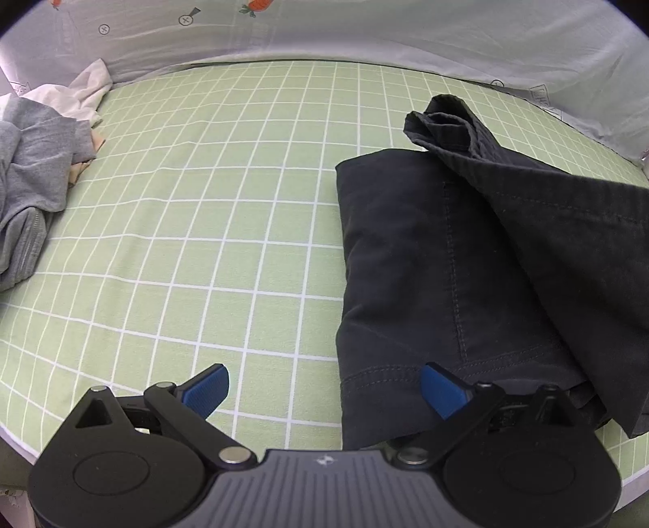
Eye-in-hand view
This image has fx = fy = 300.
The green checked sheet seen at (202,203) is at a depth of 26.7 cm.
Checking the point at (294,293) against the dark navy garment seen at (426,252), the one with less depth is the dark navy garment seen at (426,252).
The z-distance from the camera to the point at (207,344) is 21.1 cm.
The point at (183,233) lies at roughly 25.3 cm from the camera.
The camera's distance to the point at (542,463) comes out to 4.6 cm.
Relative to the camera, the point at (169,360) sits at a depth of 20.4 cm.
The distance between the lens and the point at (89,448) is 4.9 cm.
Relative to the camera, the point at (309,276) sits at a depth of 23.6 cm.
